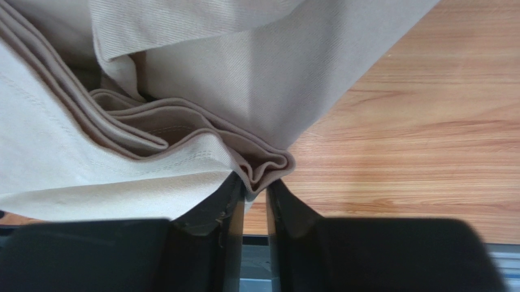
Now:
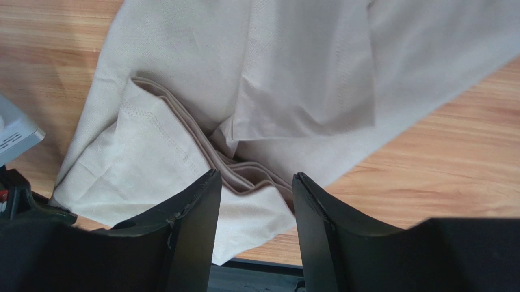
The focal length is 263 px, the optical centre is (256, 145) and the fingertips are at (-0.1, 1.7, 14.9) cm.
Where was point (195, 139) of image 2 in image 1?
[43, 73]
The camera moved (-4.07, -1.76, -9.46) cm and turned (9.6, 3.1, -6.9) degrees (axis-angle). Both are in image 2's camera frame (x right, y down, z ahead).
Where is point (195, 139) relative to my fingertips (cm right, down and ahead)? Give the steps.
Same point in image 1: (43, 73)
Lens distortion: small
With the camera's turn undone = (43, 73) rotated by (-9.6, -3.1, 6.9) degrees = (35, 91)
Shift in x = 35 - 195 = -160 px
Pixels from centre = 35 - 256 = -221 px
Depth = (focal length · move right - pixels from centre · move ahead) / shift = (263 · (-4.07) - (-221) · (-9.46)) / (-160) = (-1070.41 - 2090.66) / (-160) = -3161.07 / (-160) = 19.8 cm
Right of the camera = (x - centre x) · depth / focal length = (195 - 256) · 19.8 / 263 = -4.6 cm
Down from the camera = (y - centre y) · depth / focal length = (139 - 145) · 19.8 / 263 = -0.5 cm
Offset = (right, down, depth) - fingertips = (-4.6, -0.5, 19.8) - (-0.1, 1.7, 14.9) = (-4.5, -2.2, 4.9) cm
Between the fingers? no
